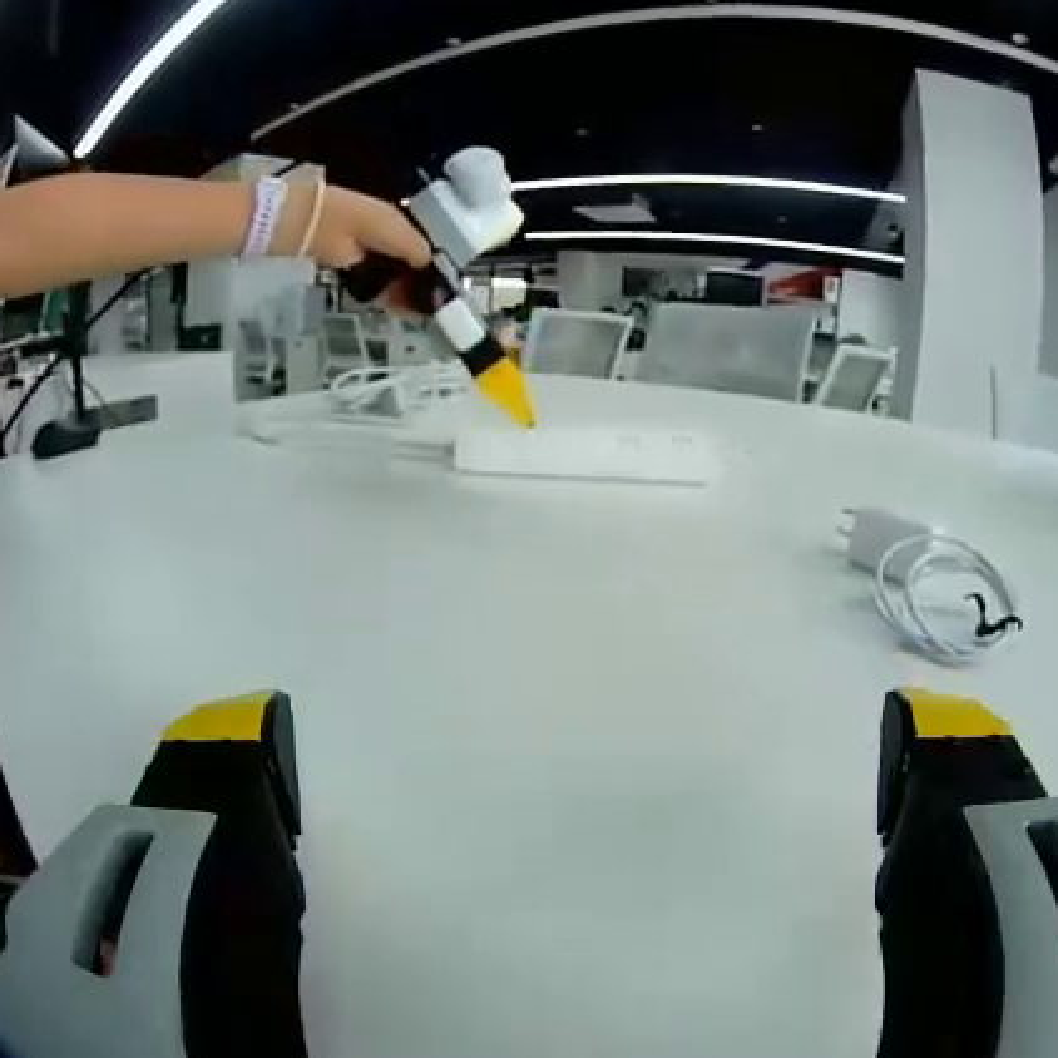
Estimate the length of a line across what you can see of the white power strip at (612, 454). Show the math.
True size: about 19.9 cm
Edge pixels: (457, 447), (715, 459)
Size in the image = sqrt((715 - 457)^2 + (459 - 447)^2) = 258 px
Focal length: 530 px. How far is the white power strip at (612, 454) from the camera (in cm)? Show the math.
Depth = focal length * true size / size in the image = 530 * 19.9 / 258 = 40.9 cm
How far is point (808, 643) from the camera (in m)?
0.196
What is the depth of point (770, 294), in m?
4.633
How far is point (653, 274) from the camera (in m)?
4.945
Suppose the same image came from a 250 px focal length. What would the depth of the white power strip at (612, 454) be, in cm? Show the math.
Depth = focal length * true size / size in the image = 250 * 19.9 / 258 = 19.3 cm
